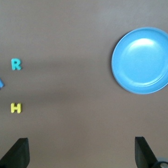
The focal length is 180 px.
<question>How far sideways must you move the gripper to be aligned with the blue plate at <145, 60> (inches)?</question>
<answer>Right: 6.7in</answer>
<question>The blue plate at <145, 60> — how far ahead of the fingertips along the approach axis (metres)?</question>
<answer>0.391m</answer>
